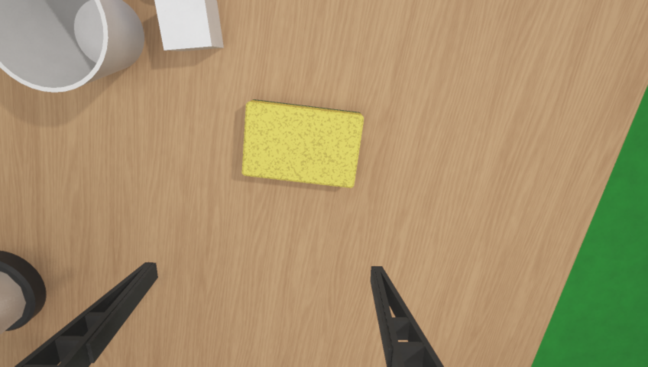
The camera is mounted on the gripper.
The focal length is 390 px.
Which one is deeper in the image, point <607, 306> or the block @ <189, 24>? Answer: point <607, 306>
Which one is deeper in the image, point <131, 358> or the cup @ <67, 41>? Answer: point <131, 358>
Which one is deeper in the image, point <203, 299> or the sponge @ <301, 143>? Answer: point <203, 299>
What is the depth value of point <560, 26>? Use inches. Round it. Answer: 14 in
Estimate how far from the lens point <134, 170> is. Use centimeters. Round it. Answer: 39 cm
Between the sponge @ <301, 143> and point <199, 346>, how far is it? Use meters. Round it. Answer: 0.28 m
